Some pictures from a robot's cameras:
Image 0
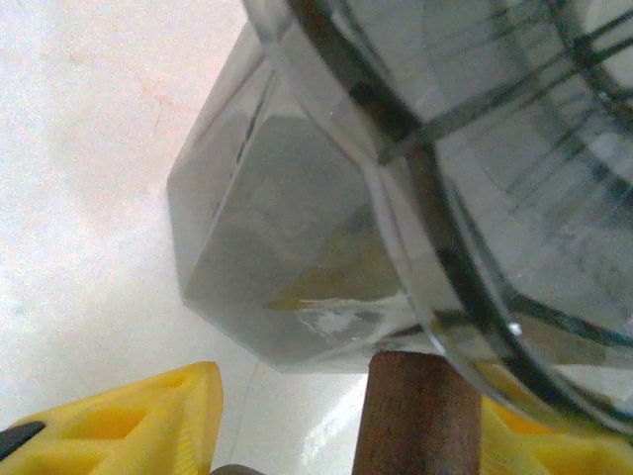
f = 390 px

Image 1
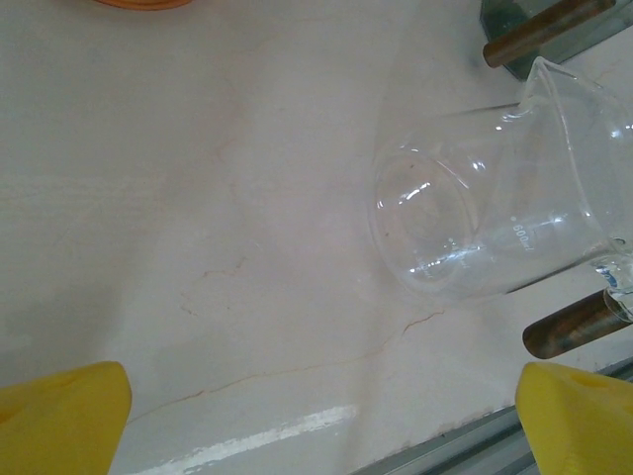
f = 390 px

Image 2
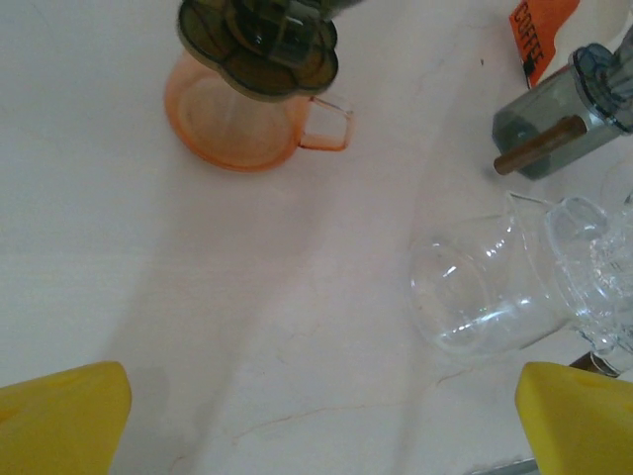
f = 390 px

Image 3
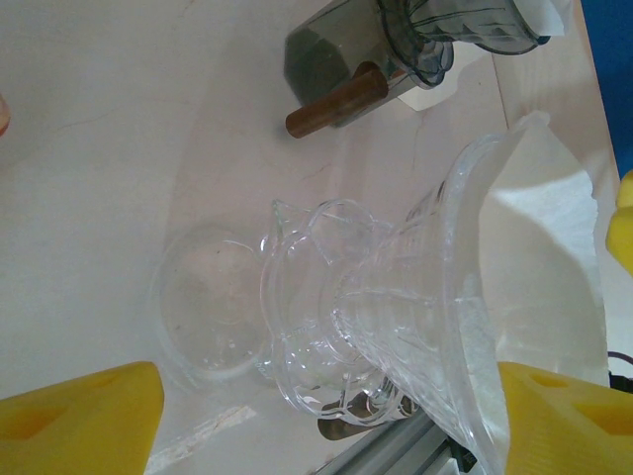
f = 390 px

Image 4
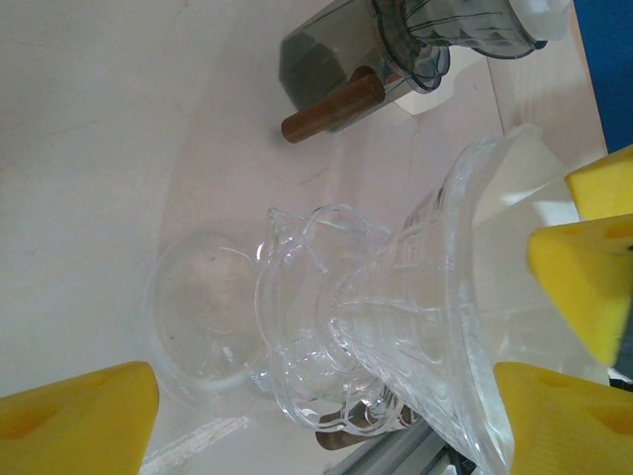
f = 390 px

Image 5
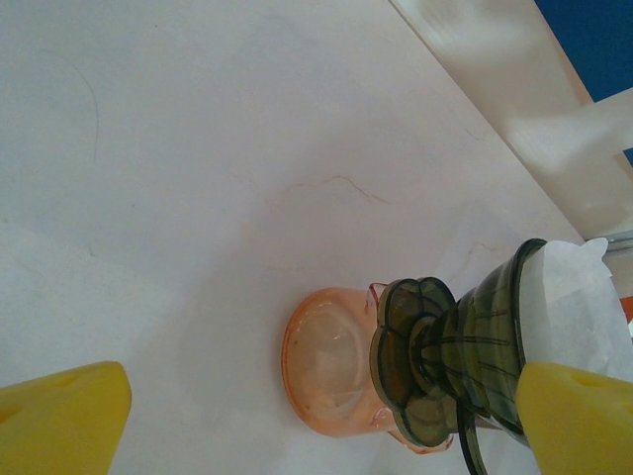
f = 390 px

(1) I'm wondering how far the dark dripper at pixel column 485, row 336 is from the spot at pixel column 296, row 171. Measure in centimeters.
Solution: 20.4 cm
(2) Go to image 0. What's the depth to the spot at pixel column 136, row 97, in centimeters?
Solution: 12.3 cm
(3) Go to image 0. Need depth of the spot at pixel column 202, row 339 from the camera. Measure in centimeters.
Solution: 11.4 cm
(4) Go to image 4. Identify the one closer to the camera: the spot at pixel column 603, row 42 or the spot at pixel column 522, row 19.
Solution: the spot at pixel column 522, row 19
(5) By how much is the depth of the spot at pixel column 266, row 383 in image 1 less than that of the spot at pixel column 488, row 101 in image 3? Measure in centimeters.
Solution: 43.1 cm
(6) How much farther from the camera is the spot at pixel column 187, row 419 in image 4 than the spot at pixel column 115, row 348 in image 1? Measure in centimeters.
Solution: 7.3 cm
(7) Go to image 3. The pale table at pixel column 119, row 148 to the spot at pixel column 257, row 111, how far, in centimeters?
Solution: 10.9 cm
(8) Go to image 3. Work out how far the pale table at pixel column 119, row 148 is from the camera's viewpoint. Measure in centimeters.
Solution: 22.3 cm
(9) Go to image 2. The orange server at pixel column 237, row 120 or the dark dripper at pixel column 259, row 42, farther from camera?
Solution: the orange server
